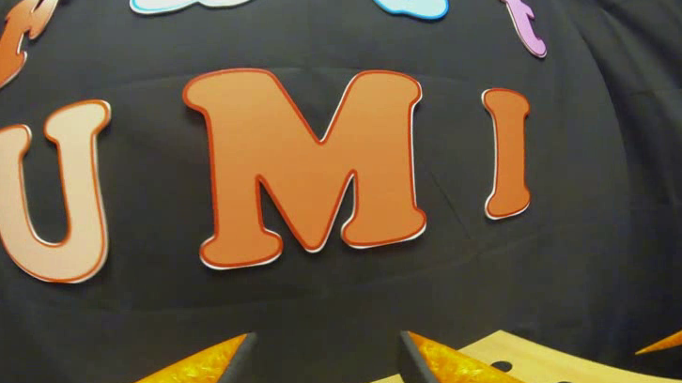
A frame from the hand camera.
Give the 3D distance separating the spot at pixel (100, 333) and the spot at pixel (315, 208).
Approximately 43.3 centimetres
What's the distance from my viewpoint to the spot at pixel (224, 209)?
Approximately 38.3 centimetres
Who's farther from the camera here, the spot at pixel (318, 360) or the spot at pixel (169, 63)?
The spot at pixel (318, 360)
How far back from the lens is the spot at pixel (315, 208)?
Approximately 42.7 centimetres
What's the distance to the spot at pixel (127, 260) from the camera position?
Approximately 33.8 centimetres
